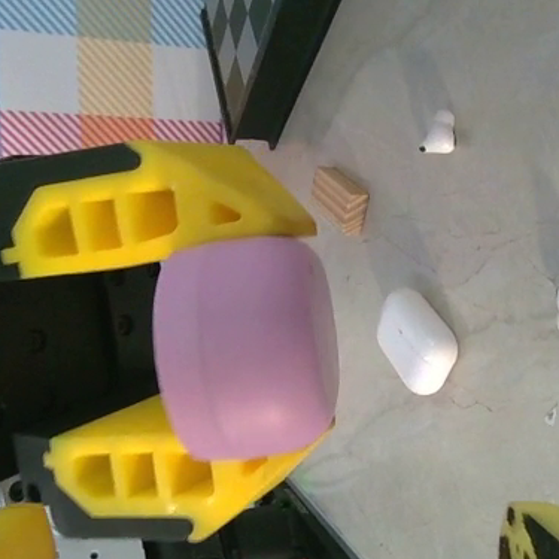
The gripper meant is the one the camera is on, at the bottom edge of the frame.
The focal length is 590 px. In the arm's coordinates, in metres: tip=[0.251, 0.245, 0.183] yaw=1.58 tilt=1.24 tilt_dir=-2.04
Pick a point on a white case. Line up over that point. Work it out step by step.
White case: at (418, 342)
Going straight down, the gripper lands: right of the image
Gap right in the image: about -0.181 m
Gap up in the image: about 0.017 m
Image right, in the arm's axes = (cos(yaw), sin(yaw)) = (cos(1.58), sin(1.58)) = (-0.009, 1.000)
Image up, in the arm's axes = (-sin(yaw), cos(yaw)) = (-1.000, -0.009)
Move = gap right * image right + gap up * image up = -0.181 * (-0.009, 1.000) + 0.017 * (-1.000, -0.009) = (-0.015, -0.181) m
Goal = tip + move = (0.251, 0.245) + (-0.015, -0.181) = (0.236, 0.064) m
Distance to move = sqrt((-0.015)^2 + (-0.181)^2) = 0.182 m
Lined up before moving (within 0.02 m)? 0.182 >= 0.02, so no
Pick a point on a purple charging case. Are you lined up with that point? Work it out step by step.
Purple charging case: at (243, 342)
Going straight down, the gripper lands: right of the image
Gap right in the image: about -0.009 m
Gap up in the image: about 0.030 m
Image right, in the arm's axes = (cos(yaw), sin(yaw)) = (cos(1.58), sin(1.58)) = (-0.009, 1.000)
Image up, in the arm's axes = (-sin(yaw), cos(yaw)) = (-1.000, -0.009)
Move = gap right * image right + gap up * image up = -0.009 * (-0.009, 1.000) + 0.030 * (-1.000, -0.009) = (-0.030, -0.009) m
Goal = tip + move = (0.251, 0.245) + (-0.030, -0.009) = (0.221, 0.236) m
Distance to move = sqrt((-0.030)^2 + (-0.009)^2) = 0.031 m
Lined up (within 0.02 m)? 0.031 >= 0.02, so no
